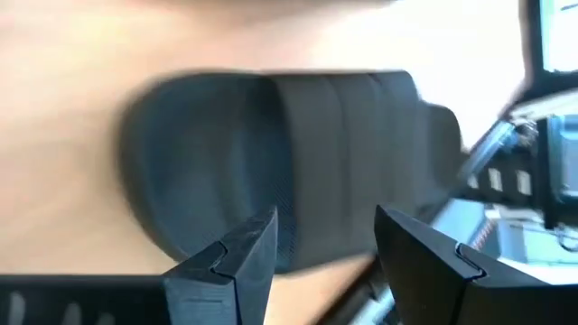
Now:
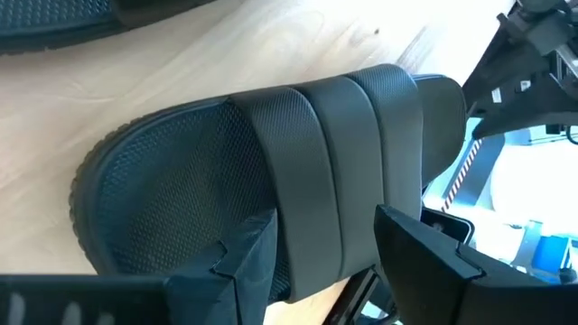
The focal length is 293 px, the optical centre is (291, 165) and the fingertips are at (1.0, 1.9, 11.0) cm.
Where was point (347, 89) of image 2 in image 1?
[366, 85]
